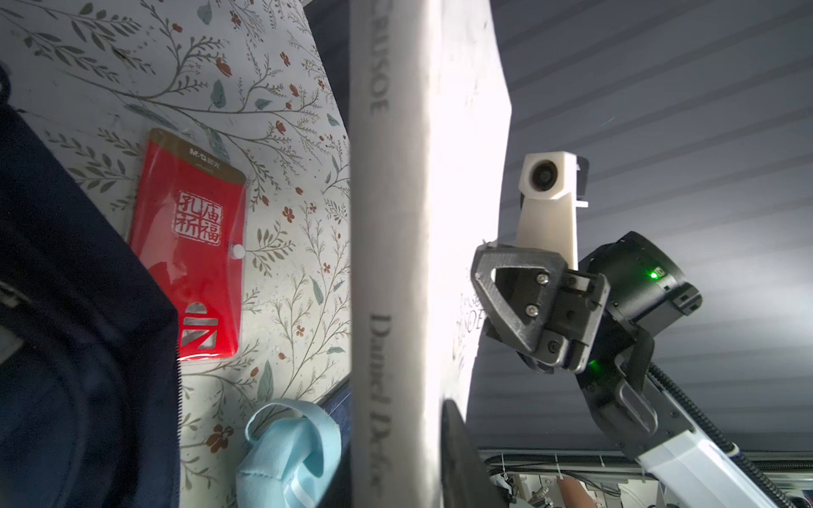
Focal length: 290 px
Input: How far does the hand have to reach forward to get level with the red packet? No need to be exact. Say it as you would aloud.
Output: Sixteen centimetres.
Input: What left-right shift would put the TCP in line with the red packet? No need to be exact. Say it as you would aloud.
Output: Left by seventeen centimetres.
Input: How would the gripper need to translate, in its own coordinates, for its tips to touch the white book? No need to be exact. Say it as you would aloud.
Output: Right by zero centimetres, up by eight centimetres and back by one centimetre.
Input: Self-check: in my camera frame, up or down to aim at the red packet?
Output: Up.
